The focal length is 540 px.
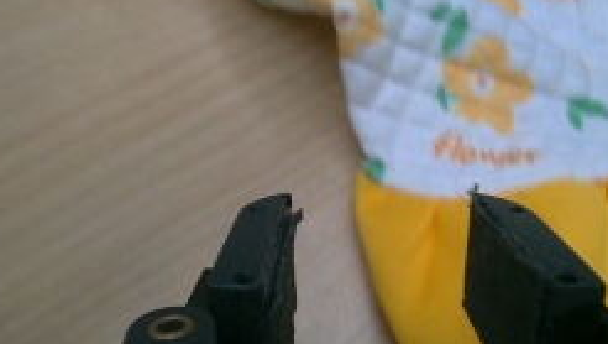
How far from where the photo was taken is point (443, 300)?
0.137 meters

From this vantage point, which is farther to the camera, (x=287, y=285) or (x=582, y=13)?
(x=582, y=13)

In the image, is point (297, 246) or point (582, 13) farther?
point (582, 13)

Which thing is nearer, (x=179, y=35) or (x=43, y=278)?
(x=43, y=278)

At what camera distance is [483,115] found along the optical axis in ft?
0.551

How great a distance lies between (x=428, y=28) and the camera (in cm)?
17.0

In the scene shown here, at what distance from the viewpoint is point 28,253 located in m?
0.157

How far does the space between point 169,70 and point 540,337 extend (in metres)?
0.162

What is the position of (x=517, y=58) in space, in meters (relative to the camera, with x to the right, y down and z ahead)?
(0.069, -0.037, 0.173)

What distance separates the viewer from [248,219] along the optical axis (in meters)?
0.098

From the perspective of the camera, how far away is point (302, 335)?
14.4 centimetres

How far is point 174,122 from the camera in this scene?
0.183m

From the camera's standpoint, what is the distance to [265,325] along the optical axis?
0.076 meters

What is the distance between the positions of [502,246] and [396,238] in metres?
0.074

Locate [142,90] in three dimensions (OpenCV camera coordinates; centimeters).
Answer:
(-5.6, -2.8, 19.1)

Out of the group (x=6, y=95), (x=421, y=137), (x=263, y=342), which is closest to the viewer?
(x=263, y=342)

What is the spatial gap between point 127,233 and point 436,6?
0.386ft

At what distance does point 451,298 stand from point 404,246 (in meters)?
0.020

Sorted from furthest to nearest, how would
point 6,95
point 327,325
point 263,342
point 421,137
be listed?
point 6,95, point 421,137, point 327,325, point 263,342

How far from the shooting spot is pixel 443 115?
16.8 centimetres

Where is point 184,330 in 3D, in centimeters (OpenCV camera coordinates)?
(-1.6, 2.1, 7.2)

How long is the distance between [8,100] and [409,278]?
14.6cm

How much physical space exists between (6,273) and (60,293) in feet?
0.058
